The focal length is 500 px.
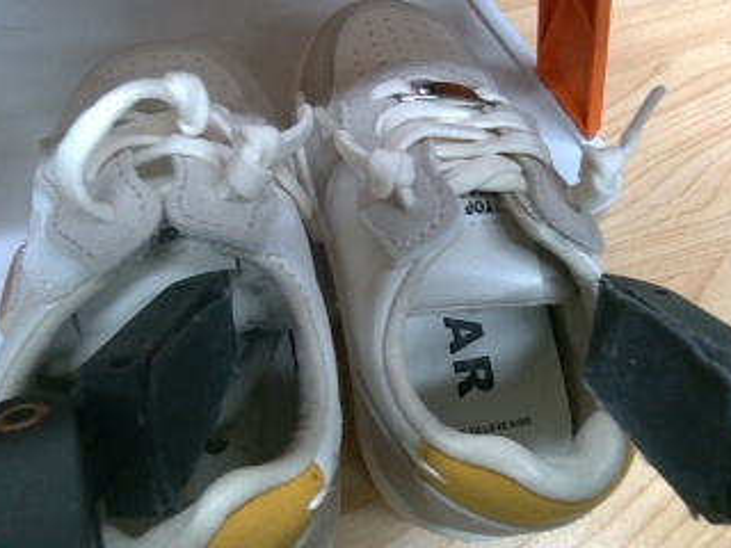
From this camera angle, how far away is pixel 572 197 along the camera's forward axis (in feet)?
0.340

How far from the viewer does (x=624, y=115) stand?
0.736 feet

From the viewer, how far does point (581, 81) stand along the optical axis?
19.2 cm

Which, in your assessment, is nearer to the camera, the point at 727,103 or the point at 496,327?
the point at 496,327

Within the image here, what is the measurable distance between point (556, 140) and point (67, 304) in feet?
0.593

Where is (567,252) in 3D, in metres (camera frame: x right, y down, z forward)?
(0.041, -0.004, 0.101)

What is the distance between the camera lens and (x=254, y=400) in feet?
0.340

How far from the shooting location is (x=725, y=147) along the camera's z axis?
0.222 meters

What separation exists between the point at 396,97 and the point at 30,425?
113 millimetres

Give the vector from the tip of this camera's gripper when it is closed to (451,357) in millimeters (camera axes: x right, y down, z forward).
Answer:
(12, 13, 6)

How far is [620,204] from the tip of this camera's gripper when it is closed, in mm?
134

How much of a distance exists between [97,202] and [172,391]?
39 millimetres

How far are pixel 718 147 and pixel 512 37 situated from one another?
0.105 m

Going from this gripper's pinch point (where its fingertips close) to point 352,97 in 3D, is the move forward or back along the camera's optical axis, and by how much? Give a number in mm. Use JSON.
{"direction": "forward", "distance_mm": 20}

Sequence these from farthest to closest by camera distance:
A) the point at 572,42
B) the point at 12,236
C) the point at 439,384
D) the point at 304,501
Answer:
the point at 572,42 → the point at 12,236 → the point at 439,384 → the point at 304,501

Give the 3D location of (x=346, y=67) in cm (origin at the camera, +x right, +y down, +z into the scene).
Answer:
(-0.6, -6.1, 14.6)

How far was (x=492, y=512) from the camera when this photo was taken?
0.093 meters

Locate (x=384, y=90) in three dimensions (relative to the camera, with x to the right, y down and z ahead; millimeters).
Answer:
(5, -51, 138)

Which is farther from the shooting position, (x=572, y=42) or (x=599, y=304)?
(x=572, y=42)

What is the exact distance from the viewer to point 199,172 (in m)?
0.094

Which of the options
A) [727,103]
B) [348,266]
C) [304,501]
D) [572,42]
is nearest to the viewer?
[304,501]

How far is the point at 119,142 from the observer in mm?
91

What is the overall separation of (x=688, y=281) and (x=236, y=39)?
204mm

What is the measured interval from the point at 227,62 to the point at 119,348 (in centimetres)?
14.0

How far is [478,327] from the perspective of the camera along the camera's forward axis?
0.122 metres

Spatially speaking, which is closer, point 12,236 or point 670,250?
point 12,236

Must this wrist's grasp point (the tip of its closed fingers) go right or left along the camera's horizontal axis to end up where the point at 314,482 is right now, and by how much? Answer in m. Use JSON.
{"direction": "left", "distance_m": 0.017}
